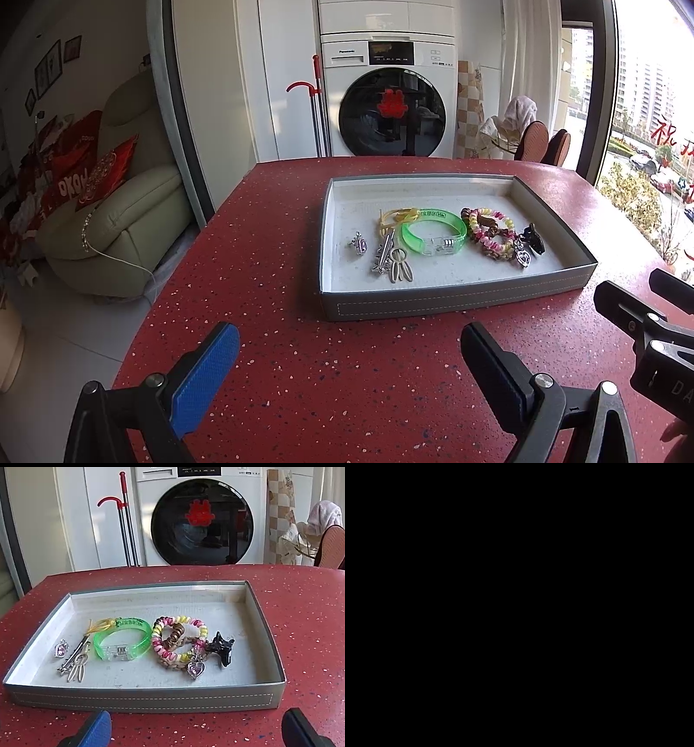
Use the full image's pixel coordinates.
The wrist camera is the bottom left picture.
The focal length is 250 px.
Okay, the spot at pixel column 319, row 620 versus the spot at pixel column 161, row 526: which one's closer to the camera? Checking the spot at pixel column 319, row 620 against the spot at pixel column 161, row 526, the one with less depth is the spot at pixel column 319, row 620.
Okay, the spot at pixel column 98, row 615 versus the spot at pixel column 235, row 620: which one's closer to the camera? Checking the spot at pixel column 98, row 615 against the spot at pixel column 235, row 620, the one with less depth is the spot at pixel column 235, row 620.
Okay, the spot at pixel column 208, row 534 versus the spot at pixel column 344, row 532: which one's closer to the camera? Checking the spot at pixel column 208, row 534 against the spot at pixel column 344, row 532, the one with less depth is the spot at pixel column 344, row 532.
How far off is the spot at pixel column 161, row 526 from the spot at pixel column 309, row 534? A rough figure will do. distance from the spot at pixel column 309, row 534 to the spot at pixel column 161, row 526 is roughly 68 cm
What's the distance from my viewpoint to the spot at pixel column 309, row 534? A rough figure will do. The spot at pixel column 309, row 534 is at a depth of 90 cm.
